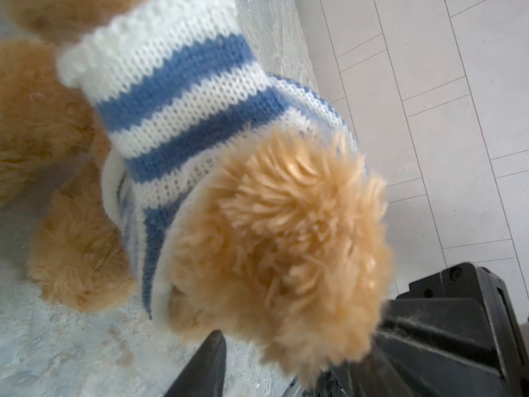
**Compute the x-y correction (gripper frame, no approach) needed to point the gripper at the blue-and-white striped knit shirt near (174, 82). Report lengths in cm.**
3 centimeters left, 8 centimeters up

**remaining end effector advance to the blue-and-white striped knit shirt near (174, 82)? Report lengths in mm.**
28 millimeters

